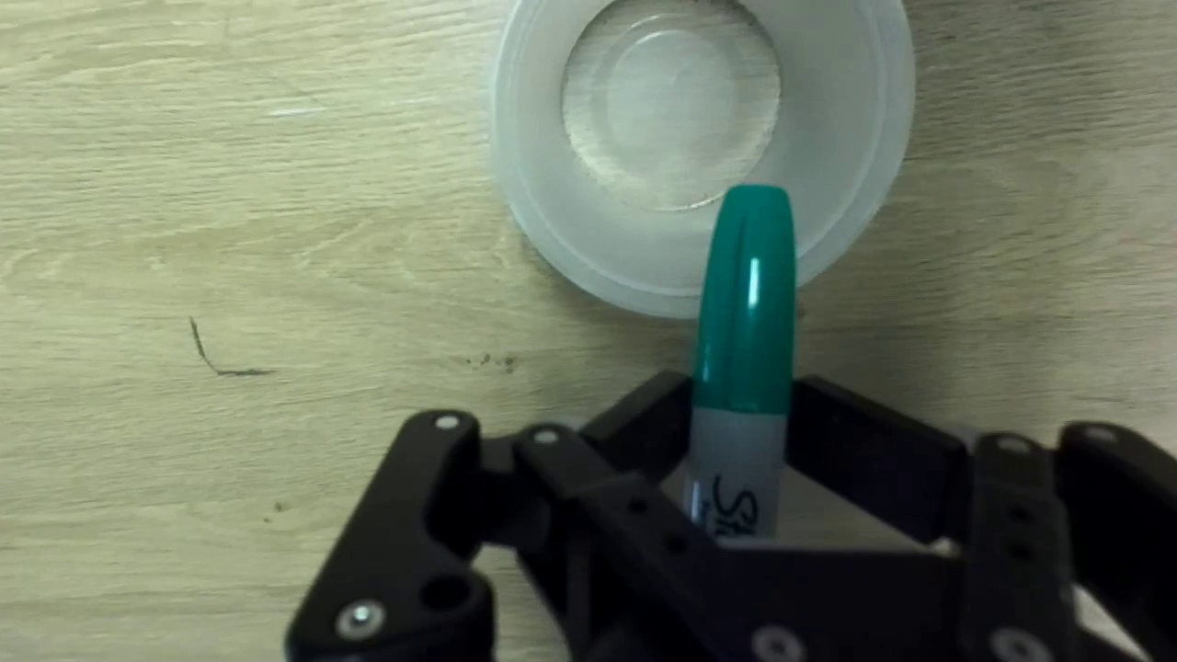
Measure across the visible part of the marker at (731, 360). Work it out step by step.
Real size ≈ 2.1 cm
Opposite edges: (695, 358), (792, 364)
Size in the image = √((792 − 695)² + (364 − 358)²) = 97 px
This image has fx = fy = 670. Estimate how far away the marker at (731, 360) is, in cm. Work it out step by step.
Depth = focal length × real size / size in the image = 670 × 2.1 / 97 = 14.5 cm
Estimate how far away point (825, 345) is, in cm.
28.0
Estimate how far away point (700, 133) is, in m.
0.255
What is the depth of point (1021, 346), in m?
0.282
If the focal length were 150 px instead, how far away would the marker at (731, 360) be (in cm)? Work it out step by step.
Depth = focal length × real size / size in the image = 150 × 2.1 / 97 = 3.2 cm
